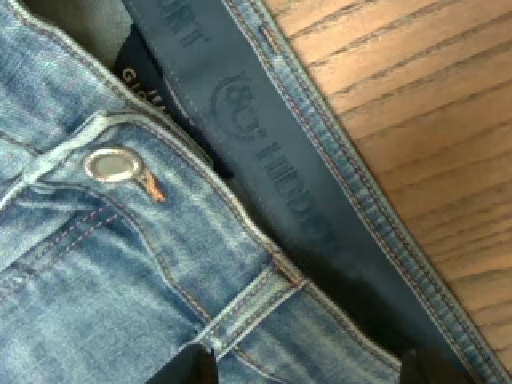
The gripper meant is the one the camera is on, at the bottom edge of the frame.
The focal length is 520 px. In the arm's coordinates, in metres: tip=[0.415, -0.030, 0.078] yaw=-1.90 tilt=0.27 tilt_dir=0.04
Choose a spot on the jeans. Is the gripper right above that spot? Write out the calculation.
Jeans: at (20, 266)
Going straight down, the gripper lands at: (331, 241)
Gap right in the image ≈ -0.109 m
Gap up in the image ≈ -0.010 m
Image right, in the arm's axes = (cos(yaw), sin(yaw)) = (cos(-1.90), sin(-1.90)) = (-0.323, -0.946)
Image up, in the arm's axes = (-sin(yaw), cos(yaw)) = (0.946, -0.323)
Move = gap right × image right + gap up × image up = -0.109 × (-0.323, -0.946) + (-0.010) × (0.946, -0.323) = (0.026, 0.106) m
Goal = tip + move = (0.415, -0.030) + (0.026, 0.106) = (0.441, 0.076) m
Length of the move = √(0.026² + 0.106²) = 0.109 m
Lined up (within 0.02 m)? 0.109 ≥ 0.02, so no
